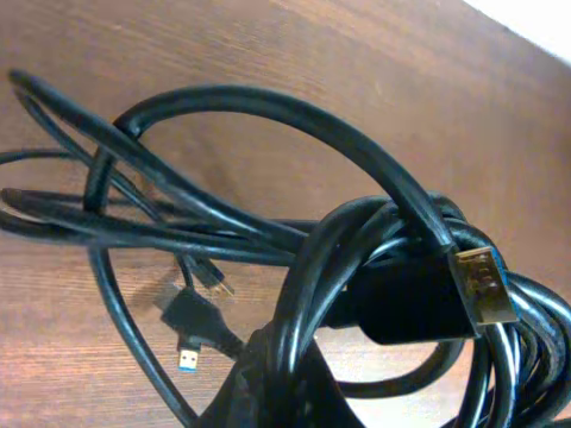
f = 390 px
Q1. From the camera, how far is pixel (x=501, y=74) (centimeters)?
A1. 59.1 centimetres, roughly.

Q2. What distance separates the gold-coloured flat plug at (x=484, y=285) from pixel (x=516, y=125) (centimeters)?
A2. It's about 60.7 centimetres.

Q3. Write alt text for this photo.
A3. A tangle of black cables with metal-ended connectors lies on a brown wooden surface.

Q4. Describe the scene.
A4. A bundle of black cables is looped and tangled over a brown wood-grain surface. A large connector with a gold-coloured metal end sits towards the right, and smaller connectors lie at the lower left. A pale area shows in the top right corner.

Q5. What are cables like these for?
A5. They are normally used to connect electronic devices so they can carry data, video or power.

Q6. How much farther from the viewer is pixel (x=81, y=93) than the gold-coloured flat plug at (x=484, y=285) (centimeters)?
A6. I'd say 20.5 centimetres.

